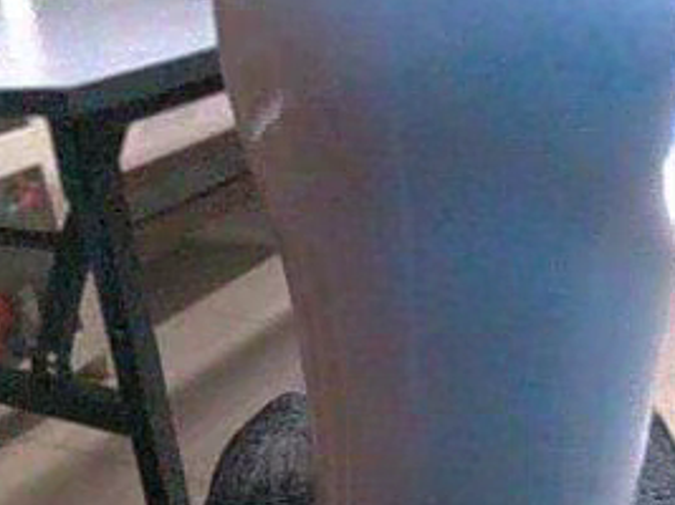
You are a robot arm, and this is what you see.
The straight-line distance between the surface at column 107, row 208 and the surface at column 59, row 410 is 171 mm.
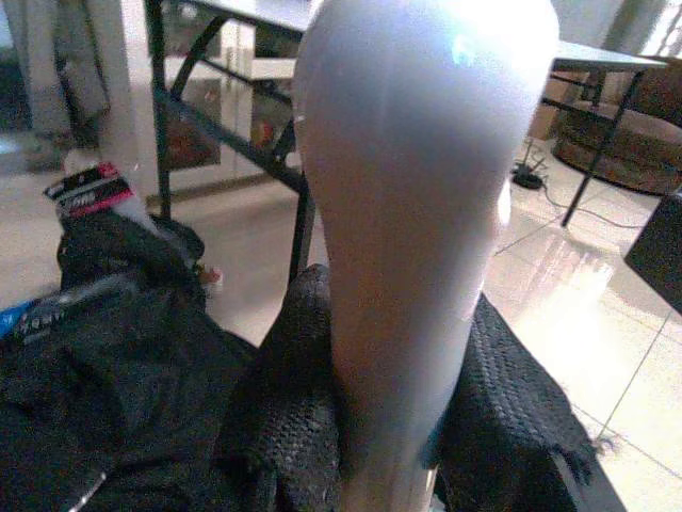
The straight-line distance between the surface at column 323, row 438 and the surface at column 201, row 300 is 994 mm.
